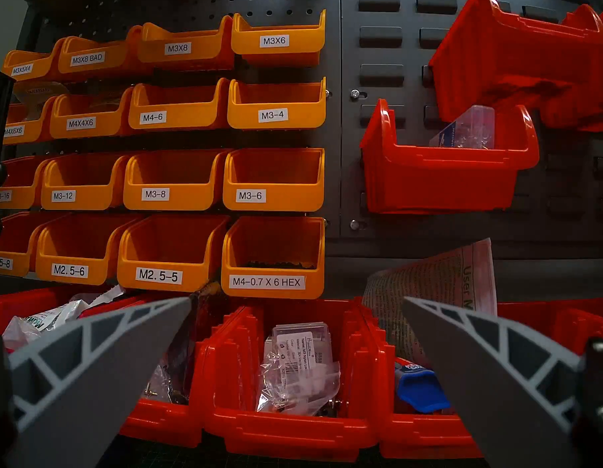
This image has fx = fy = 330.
Prompt: How far from the camera would you say the point at (125, 403) is?
a. 4.4 in
b. 3.1 in
Response: b

Prompt: From the camera, how far is the point at (247, 274)?
a. 6.9 in
b. 11.2 in
c. 4.3 in
d. 18.2 in
Response: b

Prompt: Who's farther from the camera here, the point at (335, 450) or the point at (101, 237)?
a. the point at (335, 450)
b. the point at (101, 237)
Response: b

Prompt: Say the depth of the point at (373, 166).
a. 11.4 in
b. 19.2 in
c. 6.8 in
d. 32.3 in
Response: a

